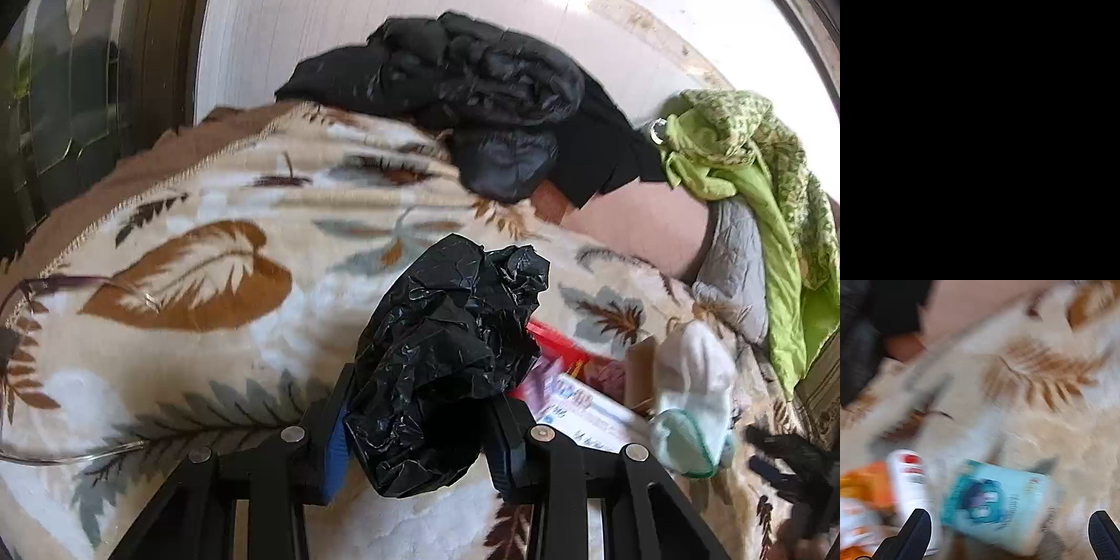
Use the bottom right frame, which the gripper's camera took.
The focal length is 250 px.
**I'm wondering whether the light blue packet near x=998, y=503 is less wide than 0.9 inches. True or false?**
False

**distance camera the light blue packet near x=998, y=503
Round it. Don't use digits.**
Six inches

